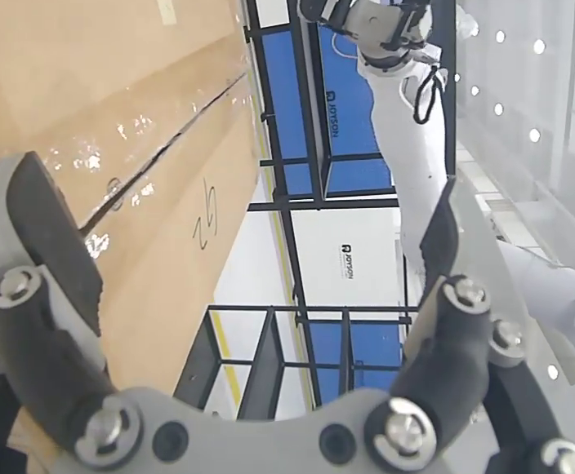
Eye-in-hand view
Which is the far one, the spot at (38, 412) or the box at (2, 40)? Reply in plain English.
The box at (2, 40) is further.

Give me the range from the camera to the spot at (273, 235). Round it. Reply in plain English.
Looks like 3.4 metres.

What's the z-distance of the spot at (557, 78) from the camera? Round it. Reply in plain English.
That's 4.8 metres.

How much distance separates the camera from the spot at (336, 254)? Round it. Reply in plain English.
It's roughly 3.6 metres from the lens.

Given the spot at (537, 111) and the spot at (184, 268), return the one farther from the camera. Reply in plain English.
The spot at (537, 111) is the farther one.

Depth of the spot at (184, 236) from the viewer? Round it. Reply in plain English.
Approximately 0.2 metres.

